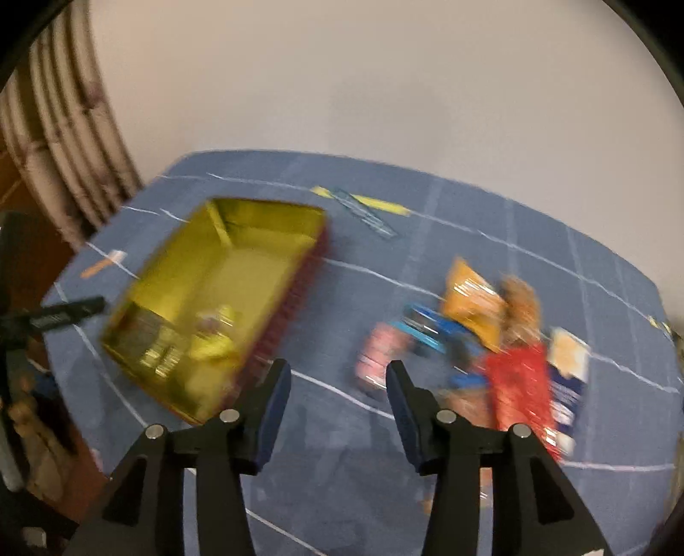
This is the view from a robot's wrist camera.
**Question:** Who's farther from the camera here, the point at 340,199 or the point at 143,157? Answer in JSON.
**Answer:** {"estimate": "point at 143,157"}

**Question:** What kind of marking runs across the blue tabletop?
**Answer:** Thin pale crisscrossing lines

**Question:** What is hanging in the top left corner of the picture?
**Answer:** A curtain

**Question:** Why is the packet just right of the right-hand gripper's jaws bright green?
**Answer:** It isn't green; it's red

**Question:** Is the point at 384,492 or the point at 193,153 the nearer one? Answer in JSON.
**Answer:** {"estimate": "point at 384,492"}

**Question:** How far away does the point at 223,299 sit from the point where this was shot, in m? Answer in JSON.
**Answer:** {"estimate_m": 0.262}

